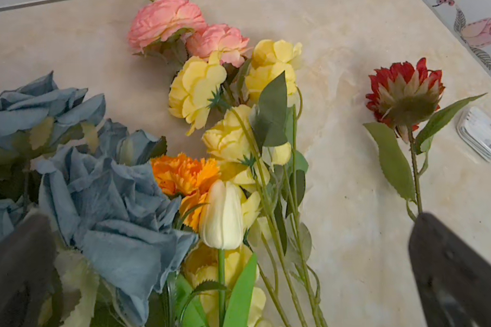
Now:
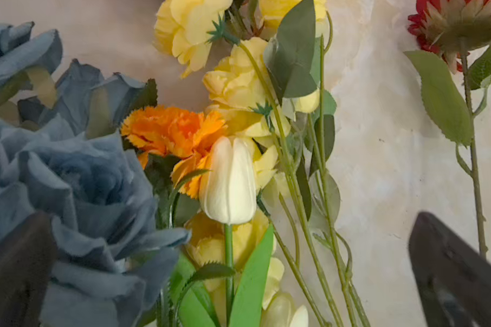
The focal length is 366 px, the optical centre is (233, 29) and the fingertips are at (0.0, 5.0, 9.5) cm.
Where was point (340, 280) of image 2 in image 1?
[311, 305]
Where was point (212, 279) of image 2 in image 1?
[208, 292]
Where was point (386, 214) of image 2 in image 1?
[352, 261]
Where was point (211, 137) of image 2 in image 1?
[209, 180]
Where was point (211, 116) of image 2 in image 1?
[210, 162]
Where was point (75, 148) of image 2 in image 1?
[124, 169]
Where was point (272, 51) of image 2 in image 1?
[255, 115]
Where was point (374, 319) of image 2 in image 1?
out of view
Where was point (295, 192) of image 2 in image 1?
[274, 231]
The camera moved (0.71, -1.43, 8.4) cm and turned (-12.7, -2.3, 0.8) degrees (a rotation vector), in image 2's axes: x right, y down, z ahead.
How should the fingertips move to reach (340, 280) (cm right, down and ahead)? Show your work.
Same point in image 1: (311, 305)
Lens distortion: small
With the camera's turn undone = (311, 305) rotated by (12.7, 2.3, -0.8) degrees = (319, 195)
Shift in y = 195 − 280 = -85 px
Pixels from centre = 195 − 29 = 166 px
Depth = (focal length × move down − pixels from centre × move ahead) ÷ shift = (366 × (-1.43) − 166 × 8.4) ÷ (-85) = (-523.38 − 1394.4) ÷ (-85) = -1917.78 ÷ (-85) = 22.6 cm
Right of the camera ≈ 6.7 cm
Down from the camera ≈ 14.6 cm
From the fingertips = (right, down, depth) − fingertips = (6.7, 14.6, 22.6) − (0.0, 5.0, 9.5) = (6.7, 9.6, 13.1) cm
Between the fingers? no
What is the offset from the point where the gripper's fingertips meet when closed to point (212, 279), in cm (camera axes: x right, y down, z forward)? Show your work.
Same point in image 1: (208, 292)
Lens distortion: small
With the camera's turn undone = (208, 292) rotated by (12.7, 2.3, -0.8) degrees = (228, 184)
Shift in y = 184 − 279 = -95 px
Pixels from centre = 184 − 29 = 155 px
Depth = (focal length × move down − pixels from centre × move ahead) ÷ shift = (366 × (-1.43) − 155 × 8.4) ÷ (-95) = (-523.38 − 1302) ÷ (-95) = -1825.38 ÷ (-95) = 19.2 cm
Right of the camera ≈ -1.1 cm
Down from the camera ≈ 12.3 cm
From the fingertips = (right, down, depth) − fingertips = (-1.1, 12.3, 19.2) − (0.0, 5.0, 9.5) = (-1.1, 7.3, 9.7) cm
Between the fingers? no
